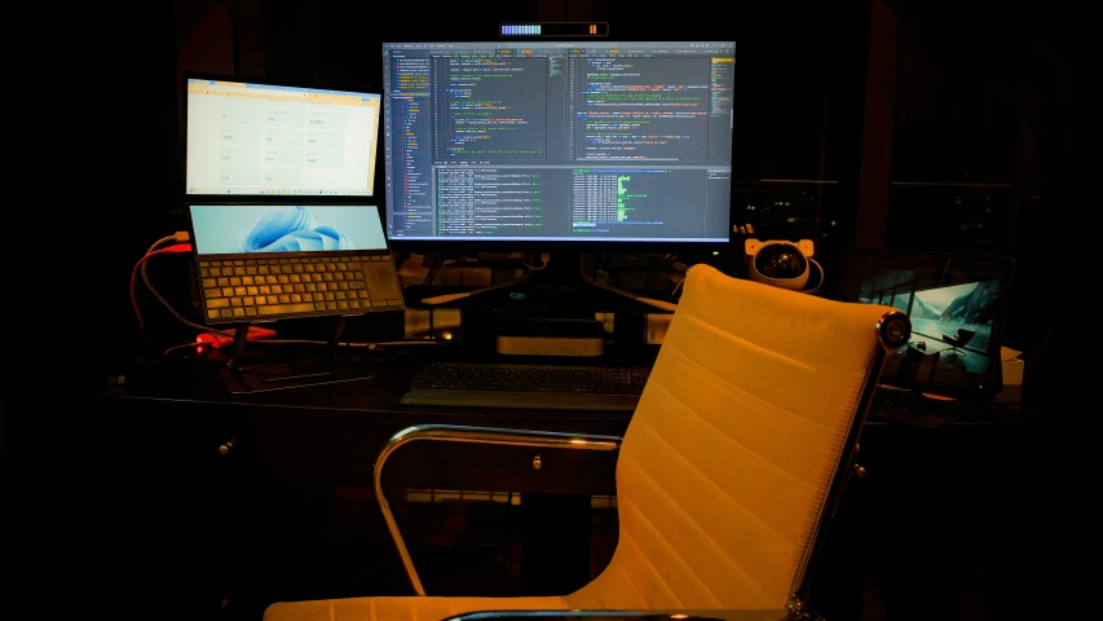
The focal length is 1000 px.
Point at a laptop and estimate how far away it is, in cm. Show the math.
Position in the image: (290, 261)
Edge pixels: (194, 256), (396, 269)
Apparent size = sqrt((396 - 194)^2 + (269 - 256)^2) = 202 px
Real size: about 33.0 cm
Distance = focal length * real size / apparent size = 1000 * 33.0 / 202 = 163.4 cm
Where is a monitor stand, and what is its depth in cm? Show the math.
Position in the image: (547, 287)
Edge pixels: (420, 300), (671, 303)
Apparent size = sqrt((671 - 420)^2 + (303 - 300)^2) = 251 px
Real size: about 45.6 cm
Distance = focal length * real size / apparent size = 1000 * 45.6 / 251 = 181.7 cm
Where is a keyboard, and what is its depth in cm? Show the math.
Position in the image: (528, 386)
Edge pixels: (411, 386), (642, 388)
Apparent size = sqrt((642 - 411)^2 + (388 - 386)^2) = 231 px
Real size: about 34.5 cm
Distance = focal length * real size / apparent size = 1000 * 34.5 / 231 = 149.4 cm
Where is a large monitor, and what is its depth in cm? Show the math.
Position in the image: (559, 144)
Edge pixels: (385, 144), (732, 144)
Apparent size = 732 - 385 = 347 px
Real size: about 59.8 cm
Distance = focal length * real size / apparent size = 1000 * 59.8 / 347 = 172.3 cm
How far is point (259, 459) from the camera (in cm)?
147.7
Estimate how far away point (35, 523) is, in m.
1.575
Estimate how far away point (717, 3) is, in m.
2.418
